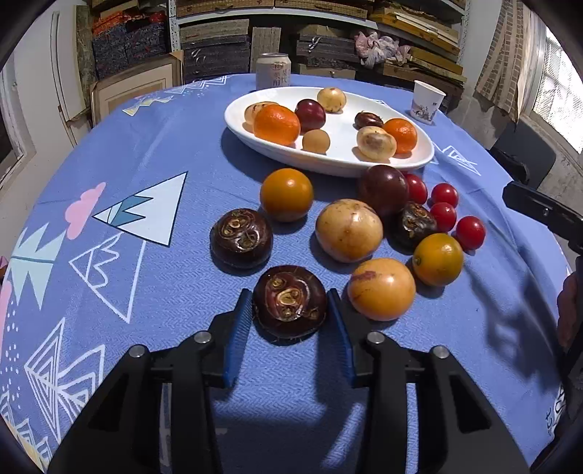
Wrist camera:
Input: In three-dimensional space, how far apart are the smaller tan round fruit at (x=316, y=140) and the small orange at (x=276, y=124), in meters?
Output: approx. 0.041 meters
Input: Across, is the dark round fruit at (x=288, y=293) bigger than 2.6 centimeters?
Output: yes
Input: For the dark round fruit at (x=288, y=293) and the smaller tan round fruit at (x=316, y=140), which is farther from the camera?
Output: the smaller tan round fruit
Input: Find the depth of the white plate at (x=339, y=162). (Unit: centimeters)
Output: approx. 15.8 centimeters
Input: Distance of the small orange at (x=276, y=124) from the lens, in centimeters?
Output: approx. 18.6 centimeters
